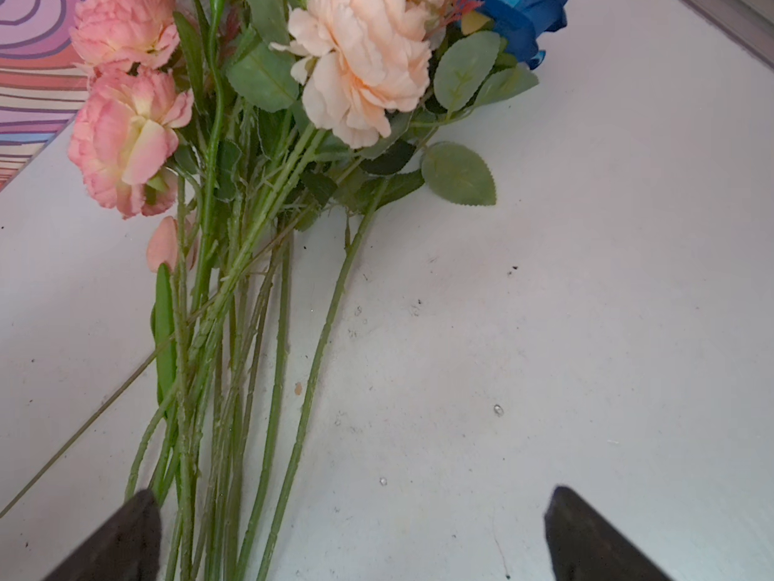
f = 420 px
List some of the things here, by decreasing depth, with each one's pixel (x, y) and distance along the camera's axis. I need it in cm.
pink artificial flower: [162, 246]; 32.0 cm
pink artificial flower: [123, 137]; 21.3 cm

